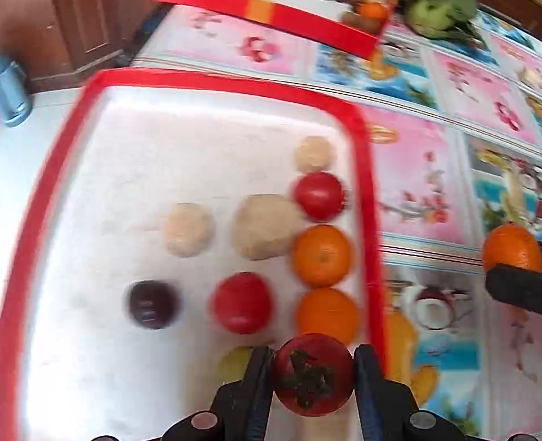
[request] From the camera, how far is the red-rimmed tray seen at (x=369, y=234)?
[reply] 0.20 m
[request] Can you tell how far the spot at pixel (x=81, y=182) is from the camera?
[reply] 0.21 m
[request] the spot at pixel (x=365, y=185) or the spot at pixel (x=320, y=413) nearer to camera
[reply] The spot at pixel (x=320, y=413)
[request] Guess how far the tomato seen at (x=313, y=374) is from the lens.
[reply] 0.10 m
